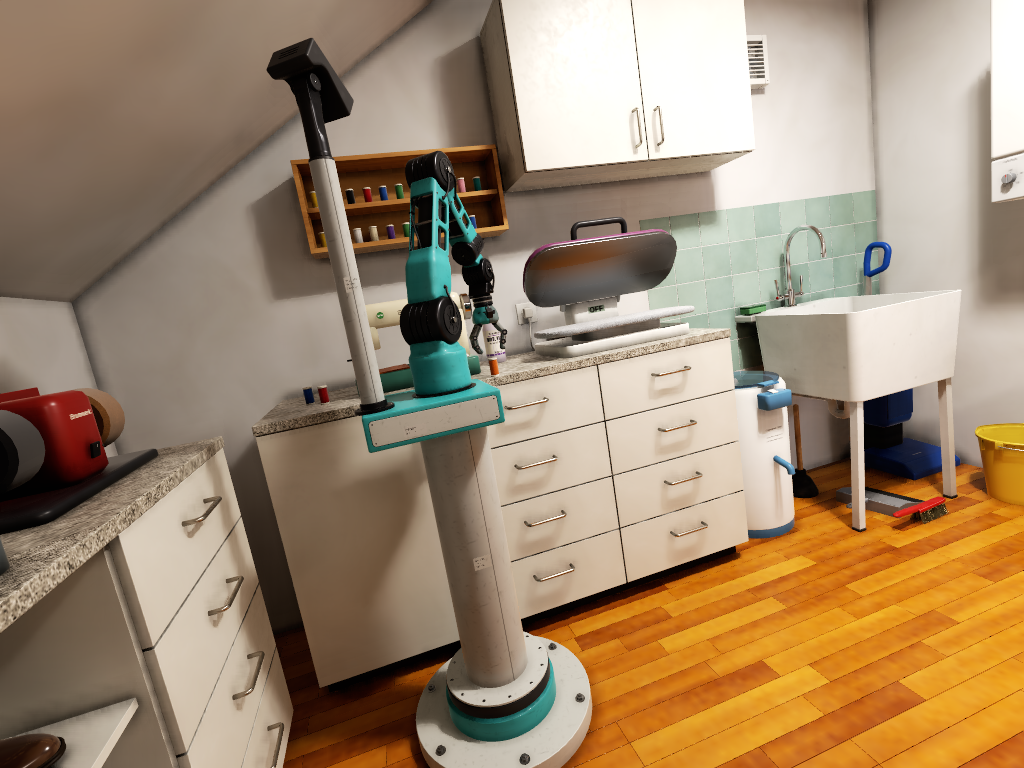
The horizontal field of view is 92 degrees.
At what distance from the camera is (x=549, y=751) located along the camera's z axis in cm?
115.9

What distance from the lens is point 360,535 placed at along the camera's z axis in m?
1.438

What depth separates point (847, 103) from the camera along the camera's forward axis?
2361mm

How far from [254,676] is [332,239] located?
946 millimetres

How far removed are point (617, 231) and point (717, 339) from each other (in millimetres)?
680

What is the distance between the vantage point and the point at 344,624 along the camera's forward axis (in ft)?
4.770

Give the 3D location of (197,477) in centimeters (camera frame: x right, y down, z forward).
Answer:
(-67.9, 20.2, 106.0)

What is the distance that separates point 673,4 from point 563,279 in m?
1.067

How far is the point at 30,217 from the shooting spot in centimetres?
112.5

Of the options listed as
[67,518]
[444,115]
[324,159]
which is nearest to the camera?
[67,518]

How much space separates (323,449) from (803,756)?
4.517ft

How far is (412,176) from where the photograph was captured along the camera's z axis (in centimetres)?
122.8

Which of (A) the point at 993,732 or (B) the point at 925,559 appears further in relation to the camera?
(B) the point at 925,559

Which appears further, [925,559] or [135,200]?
[925,559]

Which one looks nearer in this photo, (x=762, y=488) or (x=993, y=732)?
(x=993, y=732)

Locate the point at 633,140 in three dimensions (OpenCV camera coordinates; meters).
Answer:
(0.440, -0.881, 1.777)

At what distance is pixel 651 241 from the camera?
5.783ft

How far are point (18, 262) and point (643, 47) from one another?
78.34 inches

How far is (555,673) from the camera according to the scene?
4.577 feet

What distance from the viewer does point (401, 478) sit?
1454 mm

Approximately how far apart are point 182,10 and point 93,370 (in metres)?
1.201

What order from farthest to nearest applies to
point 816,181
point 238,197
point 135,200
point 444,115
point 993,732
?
point 816,181 → point 444,115 → point 238,197 → point 135,200 → point 993,732

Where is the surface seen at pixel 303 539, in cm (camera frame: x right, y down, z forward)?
(-59.2, 44.1, 139.4)
